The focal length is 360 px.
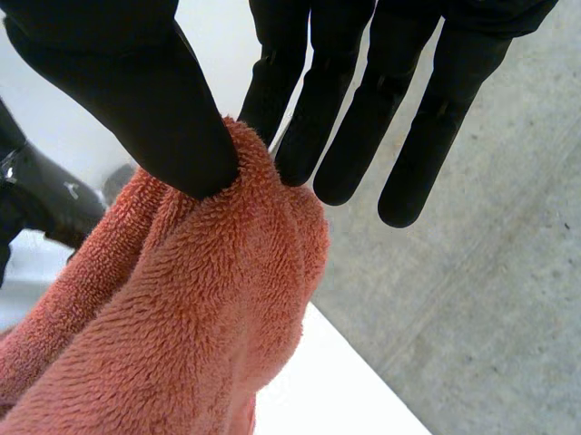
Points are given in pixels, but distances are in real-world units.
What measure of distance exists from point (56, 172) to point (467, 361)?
2.237 ft

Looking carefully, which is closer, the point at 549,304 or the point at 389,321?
the point at 549,304

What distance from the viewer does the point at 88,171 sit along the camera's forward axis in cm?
70.0

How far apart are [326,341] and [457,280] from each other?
0.280m

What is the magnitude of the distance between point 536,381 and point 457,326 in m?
0.137

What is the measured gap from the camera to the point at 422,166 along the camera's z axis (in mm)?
118

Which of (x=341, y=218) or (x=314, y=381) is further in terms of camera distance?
(x=341, y=218)

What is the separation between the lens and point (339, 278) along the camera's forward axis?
0.814 meters

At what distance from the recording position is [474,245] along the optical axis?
0.651m

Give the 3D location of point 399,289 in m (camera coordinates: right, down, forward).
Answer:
(0.228, 0.152, 0.723)

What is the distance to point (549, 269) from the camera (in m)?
0.577

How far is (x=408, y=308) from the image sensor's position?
0.706 m

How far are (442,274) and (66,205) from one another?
621 mm

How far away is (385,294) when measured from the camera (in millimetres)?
741

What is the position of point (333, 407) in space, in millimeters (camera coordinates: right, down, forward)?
(72, 301, 554)

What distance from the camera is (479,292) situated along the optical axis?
0.634m

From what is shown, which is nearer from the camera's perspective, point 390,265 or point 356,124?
point 356,124
